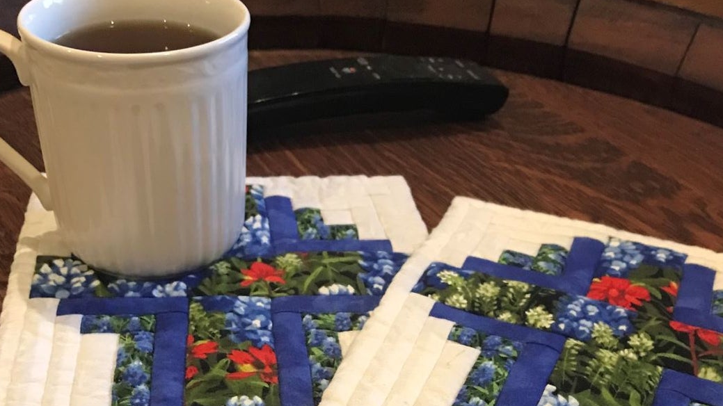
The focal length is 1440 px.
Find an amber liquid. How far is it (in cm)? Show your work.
Position in the image: (137, 37)
Edges: (57, 39), (216, 35)
Size in pixels = sqrt((216 - 57)^2 + (39 - 35)^2) = 159 px
Actual size: about 6.2 cm
Depth = focal length * actual size / size in pixels = 1440 * 6.2 / 159 = 56.2 cm
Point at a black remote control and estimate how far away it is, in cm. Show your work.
Position in the image: (371, 90)
Edges: (248, 94), (503, 86)
Size in pixels = sqrt((503 - 248)^2 + (94 - 86)^2) = 255 px
Actual size: about 11.9 cm
Depth = focal length * actual size / size in pixels = 1440 * 11.9 / 255 = 67.2 cm
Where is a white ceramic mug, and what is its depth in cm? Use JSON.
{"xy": [127, 123], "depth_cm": 52.5}
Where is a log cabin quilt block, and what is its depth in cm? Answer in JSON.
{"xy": [168, 389], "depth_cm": 51.6}
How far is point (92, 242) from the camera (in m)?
0.557
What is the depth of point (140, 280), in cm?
56.5
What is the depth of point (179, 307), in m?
0.551
